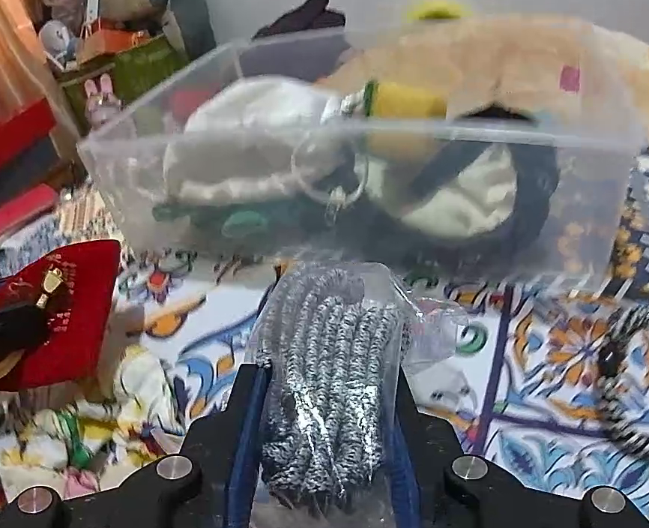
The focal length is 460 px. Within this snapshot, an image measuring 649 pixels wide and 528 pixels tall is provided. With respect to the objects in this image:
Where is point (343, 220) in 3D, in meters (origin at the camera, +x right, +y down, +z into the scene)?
(0.008, -0.018, 0.193)

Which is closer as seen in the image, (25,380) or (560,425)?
(560,425)

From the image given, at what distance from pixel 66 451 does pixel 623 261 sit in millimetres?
245

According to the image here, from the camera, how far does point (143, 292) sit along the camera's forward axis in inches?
9.24

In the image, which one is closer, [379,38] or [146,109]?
[146,109]

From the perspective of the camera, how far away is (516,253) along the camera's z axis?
0.169 m

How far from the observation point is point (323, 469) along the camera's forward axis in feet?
0.329

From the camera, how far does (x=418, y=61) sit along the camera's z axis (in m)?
0.279

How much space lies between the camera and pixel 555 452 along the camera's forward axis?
126 mm

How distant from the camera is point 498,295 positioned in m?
0.181

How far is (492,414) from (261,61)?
283mm

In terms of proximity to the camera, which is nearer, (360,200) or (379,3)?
(360,200)

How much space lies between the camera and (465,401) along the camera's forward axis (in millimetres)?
148

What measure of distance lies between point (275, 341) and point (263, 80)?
16.5cm

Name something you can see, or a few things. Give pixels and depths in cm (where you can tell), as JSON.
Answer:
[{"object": "clear plastic bin", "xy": [479, 162]}, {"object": "crumpled floral cloth", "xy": [89, 432], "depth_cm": 15.0}]

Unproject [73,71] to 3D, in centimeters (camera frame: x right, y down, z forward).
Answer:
(-93.9, -72.8, 145.6)

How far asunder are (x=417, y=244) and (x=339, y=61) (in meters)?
0.173

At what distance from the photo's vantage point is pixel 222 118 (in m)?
0.223
